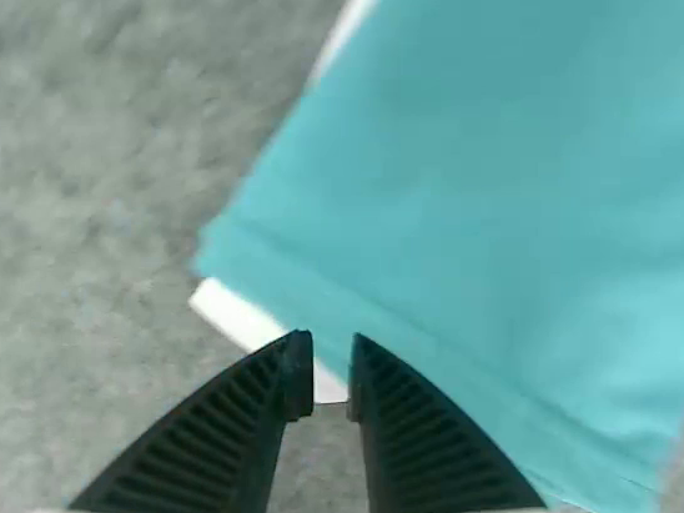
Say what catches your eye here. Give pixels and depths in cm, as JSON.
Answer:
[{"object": "teal shirt", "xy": [504, 207], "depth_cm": 18.5}, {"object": "white shirt", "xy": [241, 315], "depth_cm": 20.2}]

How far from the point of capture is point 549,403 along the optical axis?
187 mm

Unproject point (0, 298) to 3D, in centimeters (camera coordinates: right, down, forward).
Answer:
(-13.5, 1.7, 22.7)

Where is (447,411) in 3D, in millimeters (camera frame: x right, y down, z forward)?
(19, 28, 103)

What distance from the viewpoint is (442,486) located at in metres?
0.086

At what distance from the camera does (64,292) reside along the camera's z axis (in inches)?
8.88

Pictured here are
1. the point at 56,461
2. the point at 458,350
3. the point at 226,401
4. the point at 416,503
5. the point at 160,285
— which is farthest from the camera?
the point at 56,461

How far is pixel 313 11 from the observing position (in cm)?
19.0

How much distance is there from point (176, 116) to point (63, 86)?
4.0cm

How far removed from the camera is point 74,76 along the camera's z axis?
19.8 cm

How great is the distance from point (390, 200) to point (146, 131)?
0.091m

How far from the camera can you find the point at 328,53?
189 mm

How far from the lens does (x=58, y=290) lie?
0.739 feet

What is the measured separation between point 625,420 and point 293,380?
0.125m

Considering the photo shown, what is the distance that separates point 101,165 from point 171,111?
33 millimetres

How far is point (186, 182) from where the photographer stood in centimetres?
20.9

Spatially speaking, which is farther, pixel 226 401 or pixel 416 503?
pixel 226 401

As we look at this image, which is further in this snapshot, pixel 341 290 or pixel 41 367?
pixel 41 367
